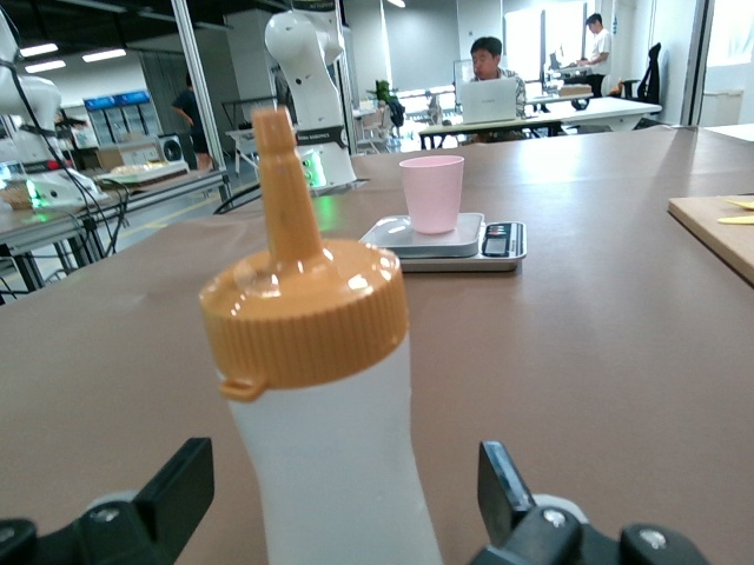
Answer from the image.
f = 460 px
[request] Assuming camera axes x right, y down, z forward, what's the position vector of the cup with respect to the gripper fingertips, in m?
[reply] (0.071, -0.178, 0.351)
